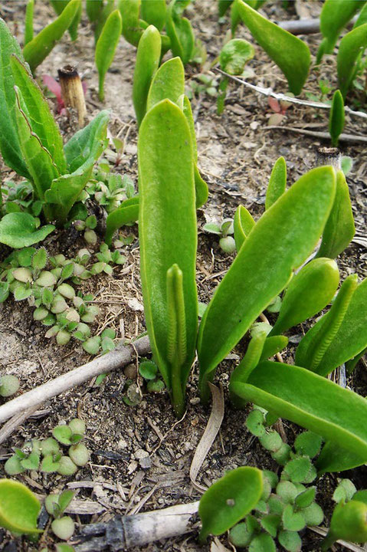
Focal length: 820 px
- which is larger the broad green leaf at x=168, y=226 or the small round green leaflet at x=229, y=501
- The bigger one is the broad green leaf.
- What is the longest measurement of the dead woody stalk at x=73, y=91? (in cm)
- Around 2.3 cm long.
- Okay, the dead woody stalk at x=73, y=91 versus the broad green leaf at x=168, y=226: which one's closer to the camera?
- The broad green leaf.
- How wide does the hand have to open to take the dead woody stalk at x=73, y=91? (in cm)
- Around 0.8 cm, I'd say.
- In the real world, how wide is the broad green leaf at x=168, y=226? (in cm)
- It's about 1.4 cm across.
